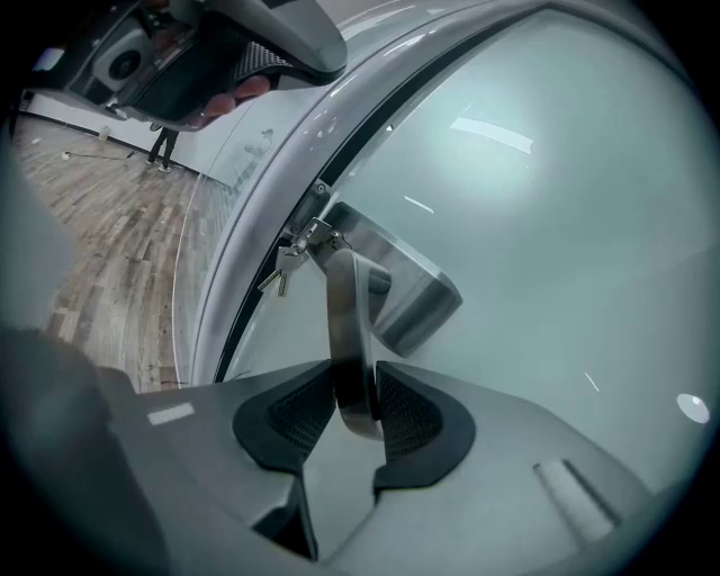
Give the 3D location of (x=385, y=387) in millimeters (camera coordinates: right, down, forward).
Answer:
(14, 62, 91)

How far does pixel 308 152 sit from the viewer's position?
0.121 meters

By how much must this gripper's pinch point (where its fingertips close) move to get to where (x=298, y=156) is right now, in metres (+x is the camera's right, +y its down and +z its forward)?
(-0.046, -0.160, 0.013)

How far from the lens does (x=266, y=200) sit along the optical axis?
0.130m

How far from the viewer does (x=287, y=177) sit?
0.126m

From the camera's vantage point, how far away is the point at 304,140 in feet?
0.371

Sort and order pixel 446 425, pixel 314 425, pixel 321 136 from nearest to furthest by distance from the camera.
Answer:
pixel 446 425, pixel 314 425, pixel 321 136

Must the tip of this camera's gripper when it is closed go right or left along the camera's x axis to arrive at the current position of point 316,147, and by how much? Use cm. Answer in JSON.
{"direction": "left", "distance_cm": 3.2}

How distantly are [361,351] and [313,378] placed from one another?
31 millimetres

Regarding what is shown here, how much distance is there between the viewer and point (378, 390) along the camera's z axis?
9.6 cm

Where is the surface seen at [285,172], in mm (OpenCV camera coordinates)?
(-65, -94, 123)

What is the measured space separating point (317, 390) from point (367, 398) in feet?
0.101

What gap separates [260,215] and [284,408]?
0.499 feet

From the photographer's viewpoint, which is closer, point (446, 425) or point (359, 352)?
point (446, 425)

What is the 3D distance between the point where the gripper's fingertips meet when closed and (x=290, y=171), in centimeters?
15.9

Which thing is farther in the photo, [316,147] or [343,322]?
[316,147]

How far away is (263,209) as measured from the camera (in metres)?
0.135

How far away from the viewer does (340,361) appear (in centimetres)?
9.7

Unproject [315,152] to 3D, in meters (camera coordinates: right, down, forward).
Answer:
(-0.040, -0.114, 0.124)

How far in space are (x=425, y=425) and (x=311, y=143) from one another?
0.671 ft

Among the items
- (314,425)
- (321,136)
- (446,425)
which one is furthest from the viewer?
(321,136)

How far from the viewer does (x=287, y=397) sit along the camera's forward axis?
6.2cm

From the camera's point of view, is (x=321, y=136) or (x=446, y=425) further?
(x=321, y=136)

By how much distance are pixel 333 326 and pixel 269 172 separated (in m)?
0.139

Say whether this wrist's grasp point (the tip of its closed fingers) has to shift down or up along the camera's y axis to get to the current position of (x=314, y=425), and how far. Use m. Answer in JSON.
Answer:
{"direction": "down", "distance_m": 0.033}

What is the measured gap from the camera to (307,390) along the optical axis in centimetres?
7.7
